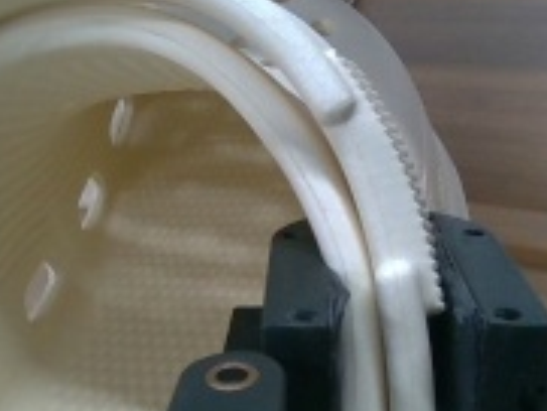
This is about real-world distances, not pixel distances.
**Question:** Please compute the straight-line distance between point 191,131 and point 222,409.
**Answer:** about 5.5 inches

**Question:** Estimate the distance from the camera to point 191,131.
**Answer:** about 7.8 inches

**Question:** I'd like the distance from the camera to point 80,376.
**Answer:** about 6.7 inches

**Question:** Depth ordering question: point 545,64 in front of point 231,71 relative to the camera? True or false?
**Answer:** false

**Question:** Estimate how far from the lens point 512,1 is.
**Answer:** about 14.8 inches

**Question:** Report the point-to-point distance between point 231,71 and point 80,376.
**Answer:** about 4.3 inches

